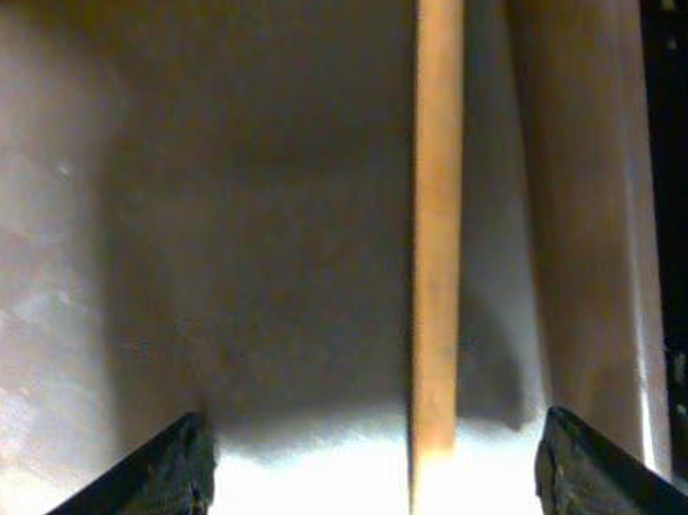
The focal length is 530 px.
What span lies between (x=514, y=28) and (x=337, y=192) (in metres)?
0.04

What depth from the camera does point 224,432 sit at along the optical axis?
101 millimetres

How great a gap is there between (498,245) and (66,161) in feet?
0.25

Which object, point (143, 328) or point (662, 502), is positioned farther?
point (143, 328)

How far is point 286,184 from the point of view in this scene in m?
0.09

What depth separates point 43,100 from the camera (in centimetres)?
9.0

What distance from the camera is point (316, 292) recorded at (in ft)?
0.32

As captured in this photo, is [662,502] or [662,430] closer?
[662,502]

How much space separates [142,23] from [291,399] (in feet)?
0.23

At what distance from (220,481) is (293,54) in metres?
0.08

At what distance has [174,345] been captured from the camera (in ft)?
0.32

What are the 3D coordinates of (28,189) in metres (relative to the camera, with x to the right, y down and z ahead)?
(-0.053, -0.012, 0.092)

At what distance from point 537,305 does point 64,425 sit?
0.296 feet

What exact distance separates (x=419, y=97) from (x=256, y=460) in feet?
0.24

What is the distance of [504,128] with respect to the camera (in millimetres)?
93

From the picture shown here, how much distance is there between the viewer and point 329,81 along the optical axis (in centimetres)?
9.1

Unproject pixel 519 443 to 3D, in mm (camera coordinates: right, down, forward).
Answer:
(35, 37, 103)

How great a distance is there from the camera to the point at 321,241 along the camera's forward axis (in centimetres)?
9.5

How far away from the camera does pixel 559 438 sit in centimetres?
8.2

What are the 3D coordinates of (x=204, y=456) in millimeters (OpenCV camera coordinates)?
(-24, 35, 94)
